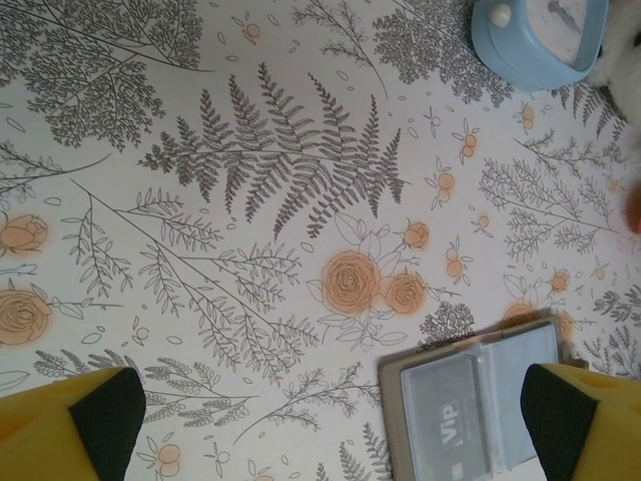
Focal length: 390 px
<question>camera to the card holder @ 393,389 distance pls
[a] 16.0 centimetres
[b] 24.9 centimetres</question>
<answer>[b] 24.9 centimetres</answer>
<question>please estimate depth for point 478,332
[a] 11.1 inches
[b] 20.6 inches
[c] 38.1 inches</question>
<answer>[a] 11.1 inches</answer>
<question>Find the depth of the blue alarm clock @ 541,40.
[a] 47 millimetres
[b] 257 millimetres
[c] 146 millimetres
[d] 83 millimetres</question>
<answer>[b] 257 millimetres</answer>
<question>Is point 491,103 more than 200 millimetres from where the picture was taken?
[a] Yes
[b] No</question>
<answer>[a] Yes</answer>
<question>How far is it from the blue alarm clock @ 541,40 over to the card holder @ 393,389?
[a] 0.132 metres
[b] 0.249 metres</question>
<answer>[b] 0.249 metres</answer>
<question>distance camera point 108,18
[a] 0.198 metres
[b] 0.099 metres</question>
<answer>[a] 0.198 metres</answer>
